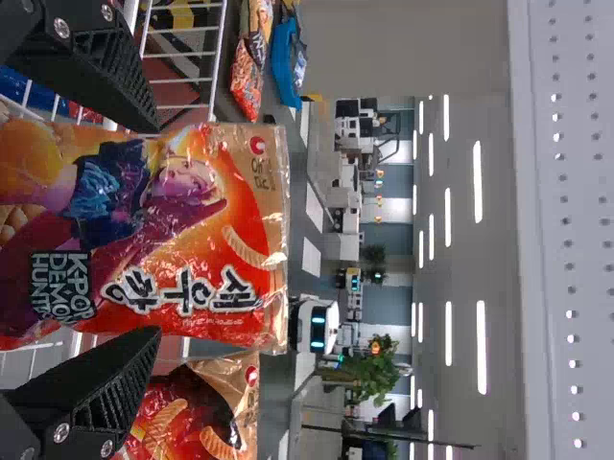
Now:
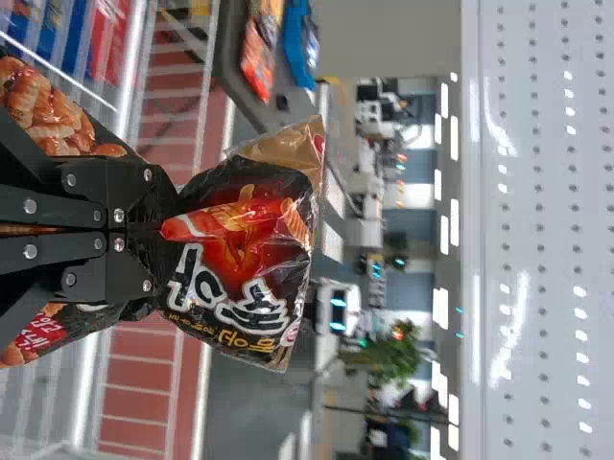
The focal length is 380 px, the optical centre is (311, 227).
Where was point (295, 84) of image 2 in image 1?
[280, 102]
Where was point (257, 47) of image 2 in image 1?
[247, 67]
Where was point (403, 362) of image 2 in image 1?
[381, 377]
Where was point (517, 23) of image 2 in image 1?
[572, 74]
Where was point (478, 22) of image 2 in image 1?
[528, 71]
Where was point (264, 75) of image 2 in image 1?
[252, 94]
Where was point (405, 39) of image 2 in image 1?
[391, 60]
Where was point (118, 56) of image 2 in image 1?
hidden
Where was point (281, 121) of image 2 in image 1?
hidden
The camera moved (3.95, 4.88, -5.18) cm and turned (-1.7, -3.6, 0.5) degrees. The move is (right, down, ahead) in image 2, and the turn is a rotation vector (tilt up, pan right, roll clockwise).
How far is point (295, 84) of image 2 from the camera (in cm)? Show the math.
In image 1: (280, 102)
Lens distortion: small
With the camera's turn undone = (280, 102) rotated by (1.7, 3.6, -0.5) degrees = (303, 90)
Parallax in x = 303 - 295 = 8 px, too small to triangulate
Depth ~ 166.5 cm
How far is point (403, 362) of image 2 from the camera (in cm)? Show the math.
In image 1: (381, 377)
Lens distortion: small
With the camera's turn undone = (381, 377) rotated by (1.7, 3.6, -0.5) degrees = (406, 365)
Parallax in x = 406 - 403 = 3 px, too small to triangulate
Depth ~ 608.7 cm
